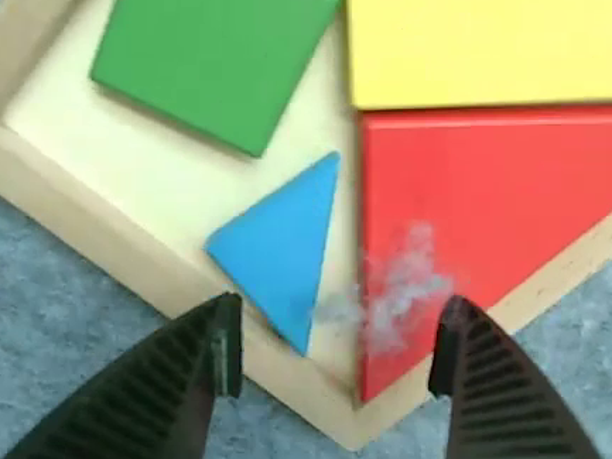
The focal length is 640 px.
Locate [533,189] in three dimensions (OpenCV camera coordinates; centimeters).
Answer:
(4.5, -0.8, 12.7)

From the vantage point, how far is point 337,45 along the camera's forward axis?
121mm

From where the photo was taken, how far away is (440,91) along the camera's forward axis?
0.385 ft

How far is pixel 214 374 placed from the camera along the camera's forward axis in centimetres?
11.5

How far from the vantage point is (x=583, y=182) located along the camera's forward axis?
12.6 centimetres

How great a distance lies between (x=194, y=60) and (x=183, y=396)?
2.31 inches

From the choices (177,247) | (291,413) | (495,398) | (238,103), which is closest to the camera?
(495,398)

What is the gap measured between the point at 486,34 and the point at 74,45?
0.08 m

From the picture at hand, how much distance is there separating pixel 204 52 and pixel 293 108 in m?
0.02

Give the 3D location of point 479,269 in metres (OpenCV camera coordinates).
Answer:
(0.036, 0.008, 0.135)

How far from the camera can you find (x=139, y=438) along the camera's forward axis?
0.09 metres

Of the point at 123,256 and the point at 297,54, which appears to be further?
the point at 123,256

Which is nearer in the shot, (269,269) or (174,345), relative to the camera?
(174,345)

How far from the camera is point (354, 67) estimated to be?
115 millimetres

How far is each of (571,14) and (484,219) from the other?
4.1 cm

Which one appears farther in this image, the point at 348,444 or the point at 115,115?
the point at 348,444

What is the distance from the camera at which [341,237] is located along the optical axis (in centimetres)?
13.9

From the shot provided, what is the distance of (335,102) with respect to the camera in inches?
4.95

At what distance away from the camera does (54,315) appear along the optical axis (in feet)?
0.50

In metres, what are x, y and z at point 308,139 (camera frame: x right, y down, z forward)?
(0.001, -0.019, 0.129)

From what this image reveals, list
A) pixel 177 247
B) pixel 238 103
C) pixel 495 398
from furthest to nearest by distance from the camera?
pixel 177 247 > pixel 238 103 > pixel 495 398

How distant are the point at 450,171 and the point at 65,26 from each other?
7.9 cm

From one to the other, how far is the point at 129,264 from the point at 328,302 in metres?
0.04
